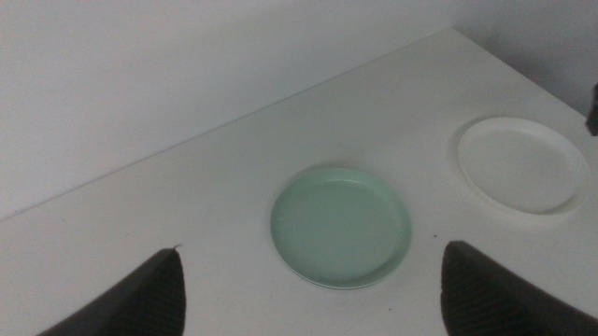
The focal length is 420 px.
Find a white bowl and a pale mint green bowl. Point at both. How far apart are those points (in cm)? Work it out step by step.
White bowl: pixel (517, 163), depth ≈ 63.0 cm
Pale mint green bowl: pixel (341, 227), depth ≈ 57.8 cm
Difference in the image plane ≈ 27.9 cm
Depth difference = 63.0 - 57.8 = 5.2 cm
Straight-line distance = √(difference in the image plane² + depth difference²) = √(27.9² + 5.2²) = 28.4 cm
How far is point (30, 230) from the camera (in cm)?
59.1
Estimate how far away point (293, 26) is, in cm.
64.5
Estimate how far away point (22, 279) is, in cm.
54.6
